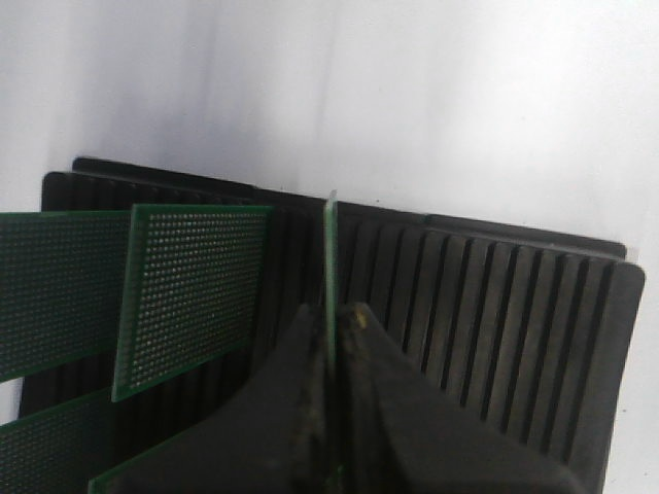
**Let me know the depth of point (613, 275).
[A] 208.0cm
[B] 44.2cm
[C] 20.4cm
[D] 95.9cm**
C

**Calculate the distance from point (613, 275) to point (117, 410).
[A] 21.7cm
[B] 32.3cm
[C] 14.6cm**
A

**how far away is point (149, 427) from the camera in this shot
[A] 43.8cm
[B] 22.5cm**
B

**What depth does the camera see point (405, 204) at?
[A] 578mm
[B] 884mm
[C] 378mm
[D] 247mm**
D

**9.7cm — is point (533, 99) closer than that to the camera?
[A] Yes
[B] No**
B

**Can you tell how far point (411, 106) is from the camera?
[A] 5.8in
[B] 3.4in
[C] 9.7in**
C

